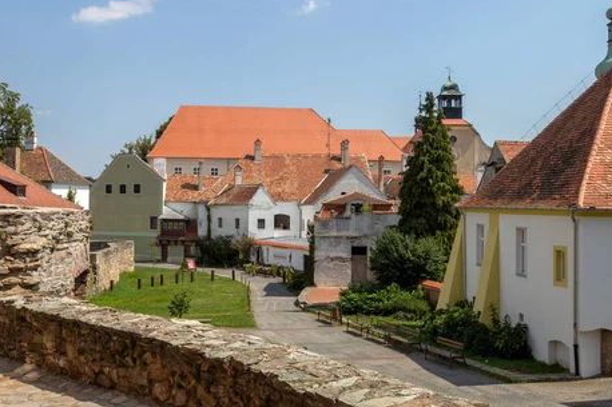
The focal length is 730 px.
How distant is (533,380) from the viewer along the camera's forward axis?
61.8 feet

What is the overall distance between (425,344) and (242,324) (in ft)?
24.7

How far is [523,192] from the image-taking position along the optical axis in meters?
22.5

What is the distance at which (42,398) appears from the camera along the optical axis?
7.94 m

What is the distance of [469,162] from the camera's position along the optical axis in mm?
79341

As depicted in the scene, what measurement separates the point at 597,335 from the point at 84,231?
43.7 ft

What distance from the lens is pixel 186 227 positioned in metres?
63.5

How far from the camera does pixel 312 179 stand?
63177mm

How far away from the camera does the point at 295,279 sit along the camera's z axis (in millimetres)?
42483

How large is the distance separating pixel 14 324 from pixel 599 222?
1499cm

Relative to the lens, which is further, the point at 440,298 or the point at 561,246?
the point at 440,298

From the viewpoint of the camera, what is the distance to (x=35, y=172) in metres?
62.5

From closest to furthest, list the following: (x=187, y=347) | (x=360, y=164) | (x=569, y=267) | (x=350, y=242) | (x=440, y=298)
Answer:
(x=187, y=347) → (x=569, y=267) → (x=440, y=298) → (x=350, y=242) → (x=360, y=164)

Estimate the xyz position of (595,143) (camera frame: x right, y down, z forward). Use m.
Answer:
(8.17, -1.70, 20.77)

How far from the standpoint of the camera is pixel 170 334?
769 centimetres

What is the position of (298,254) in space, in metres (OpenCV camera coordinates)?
(-0.51, 3.45, 49.81)

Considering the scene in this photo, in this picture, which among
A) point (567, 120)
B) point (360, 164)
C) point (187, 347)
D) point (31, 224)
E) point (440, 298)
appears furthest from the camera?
point (360, 164)

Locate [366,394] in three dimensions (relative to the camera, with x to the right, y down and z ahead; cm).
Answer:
(45, 142, 550)

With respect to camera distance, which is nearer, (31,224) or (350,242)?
(31,224)

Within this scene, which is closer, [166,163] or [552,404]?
[552,404]

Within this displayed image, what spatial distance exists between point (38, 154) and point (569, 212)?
5463 centimetres

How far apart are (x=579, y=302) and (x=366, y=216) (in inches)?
778

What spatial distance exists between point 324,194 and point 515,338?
3725 cm
